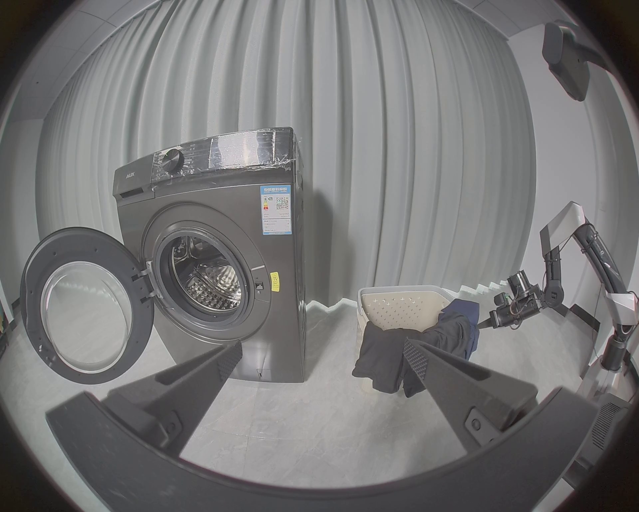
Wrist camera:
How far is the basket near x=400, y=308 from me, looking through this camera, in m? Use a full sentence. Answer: Relative to the camera, the basket near x=400, y=308 sits at a depth of 0.685 metres.
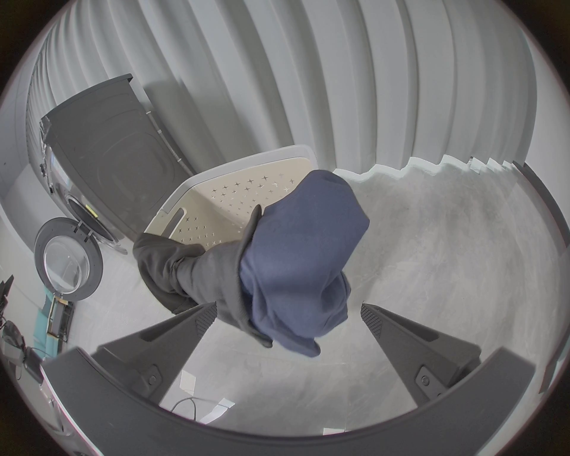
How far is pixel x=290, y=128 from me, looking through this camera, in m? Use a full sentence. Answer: Relative to the camera, pixel x=290, y=128 sits at a depth of 0.619 metres.
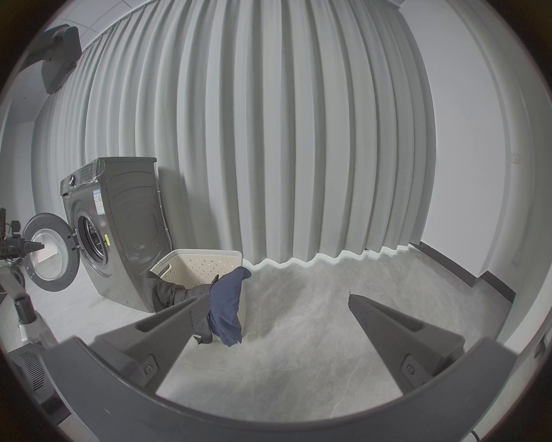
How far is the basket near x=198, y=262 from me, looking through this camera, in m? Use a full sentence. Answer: Relative to the camera, the basket near x=198, y=262 sits at a depth of 0.681 metres.
